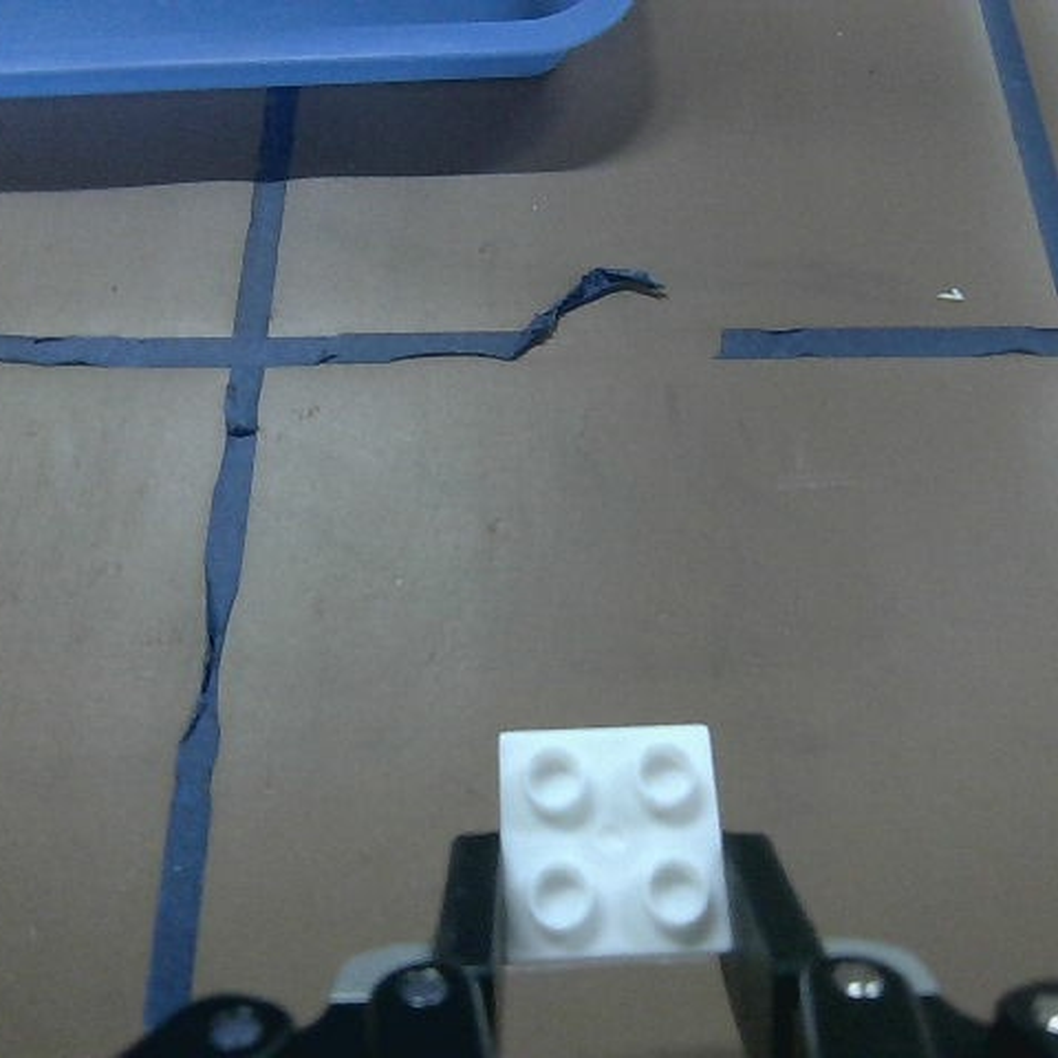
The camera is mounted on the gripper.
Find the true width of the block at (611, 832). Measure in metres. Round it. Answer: approximately 0.03 m
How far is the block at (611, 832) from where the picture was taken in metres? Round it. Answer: approximately 0.15 m
